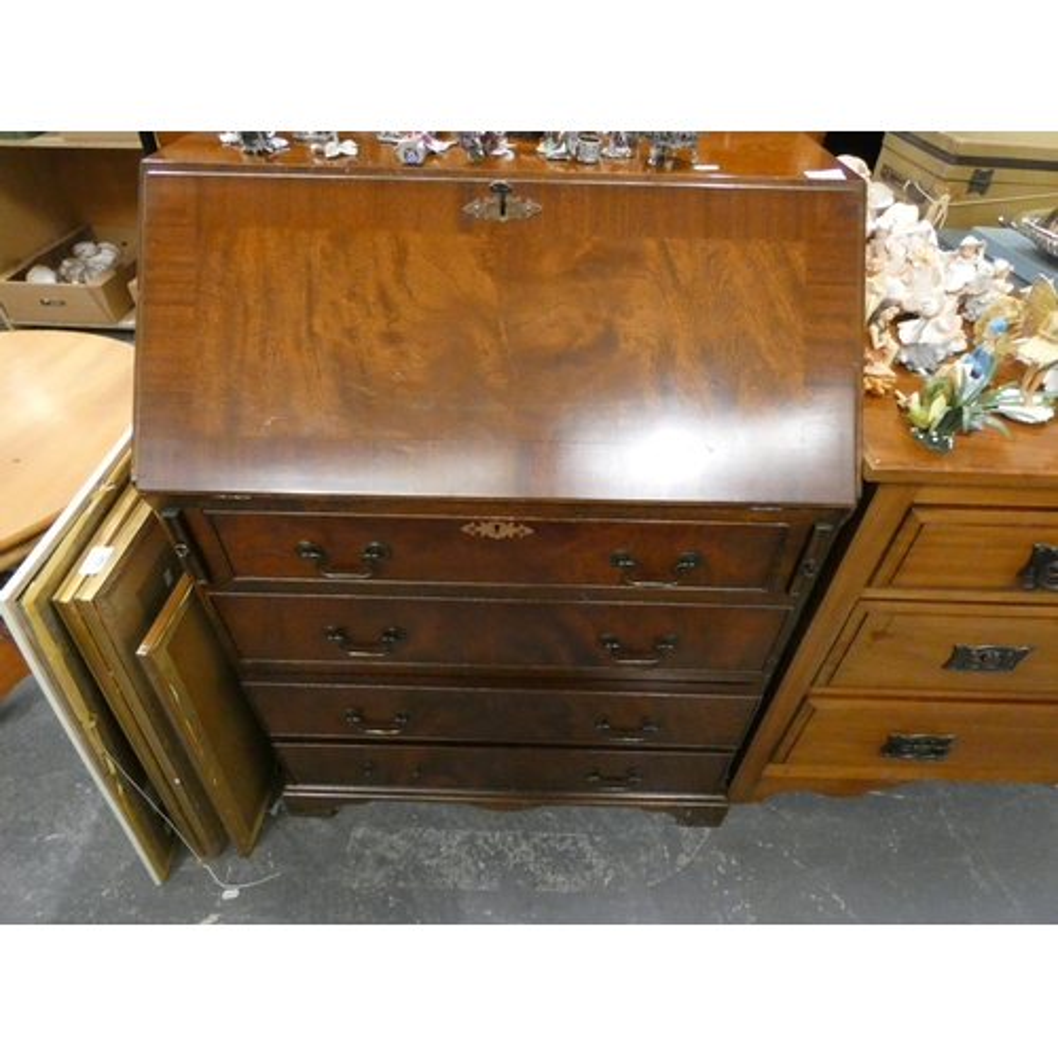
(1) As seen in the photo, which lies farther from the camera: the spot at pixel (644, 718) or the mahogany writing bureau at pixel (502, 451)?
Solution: From the camera's viewpoint, the farther of the spot at pixel (644, 718) and the mahogany writing bureau at pixel (502, 451) is the spot at pixel (644, 718).
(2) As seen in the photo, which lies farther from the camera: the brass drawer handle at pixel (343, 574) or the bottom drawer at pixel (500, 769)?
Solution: From the camera's viewpoint, the farther of the brass drawer handle at pixel (343, 574) and the bottom drawer at pixel (500, 769) is the bottom drawer.
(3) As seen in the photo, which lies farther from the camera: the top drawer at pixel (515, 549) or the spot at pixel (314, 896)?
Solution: From the camera's viewpoint, the farther of the top drawer at pixel (515, 549) and the spot at pixel (314, 896) is the spot at pixel (314, 896).
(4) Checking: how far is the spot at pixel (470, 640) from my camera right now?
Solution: The distance from the camera to the spot at pixel (470, 640) is 104.1 centimeters.
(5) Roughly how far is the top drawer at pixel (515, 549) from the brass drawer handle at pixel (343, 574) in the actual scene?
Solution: The segment joining the top drawer at pixel (515, 549) and the brass drawer handle at pixel (343, 574) has a length of 20.4 centimeters.
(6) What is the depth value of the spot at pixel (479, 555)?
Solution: Seen from the camera, the spot at pixel (479, 555) lies at a depth of 93.4 centimeters.
